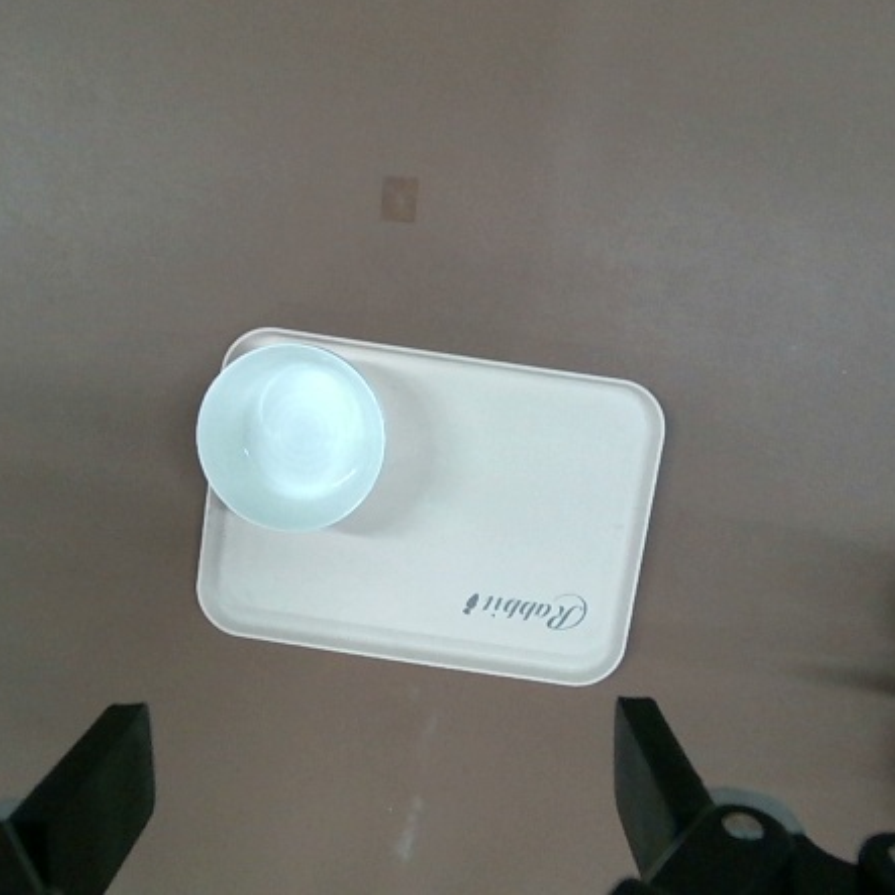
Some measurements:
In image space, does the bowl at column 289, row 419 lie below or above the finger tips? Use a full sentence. In the image, the bowl at column 289, row 419 is above the finger tips.
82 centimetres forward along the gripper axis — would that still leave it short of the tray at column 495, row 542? no
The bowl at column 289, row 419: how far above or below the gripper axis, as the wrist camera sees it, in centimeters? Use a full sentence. According to the wrist camera, the bowl at column 289, row 419 sits relative to the claw's center line at 3.0 centimetres up.
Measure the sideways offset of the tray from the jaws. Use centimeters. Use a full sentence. Laterally, the tray lies away from the gripper tips by 5.1 centimetres right.
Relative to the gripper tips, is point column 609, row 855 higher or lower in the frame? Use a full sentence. Point column 609, row 855 is lower in the frame.
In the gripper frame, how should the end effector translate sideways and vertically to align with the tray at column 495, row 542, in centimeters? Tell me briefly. Go 5.1 centimetres right and 5.9 centimetres down.
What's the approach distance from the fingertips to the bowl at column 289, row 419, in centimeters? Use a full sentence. The bowl at column 289, row 419 lies ahead of the gripper tips, along the gripper axis, by 36.9 centimetres.
